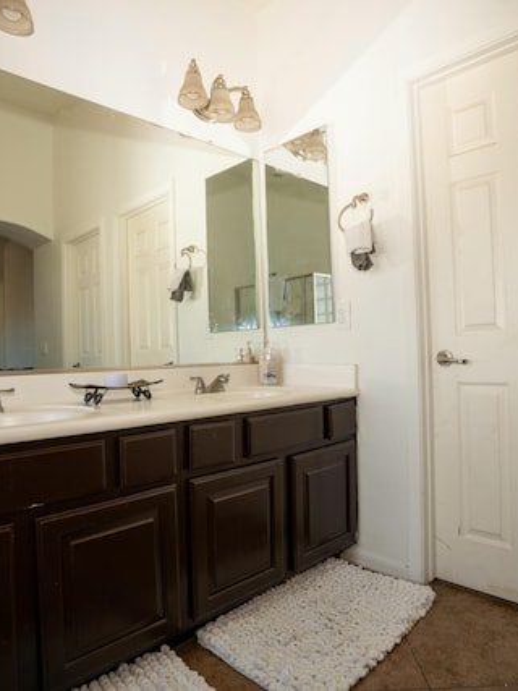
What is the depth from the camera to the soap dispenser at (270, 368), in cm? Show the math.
Edge pixels: (270, 346), (270, 385)
Real size across the line of sight ≈ 20.0 cm
Size in the image = 385 − 346 = 39 px
Focal length ≈ 450 px
Depth = focal length × real size ÷ size in the image = 450 × 20.0 ÷ 39 = 230.8 cm
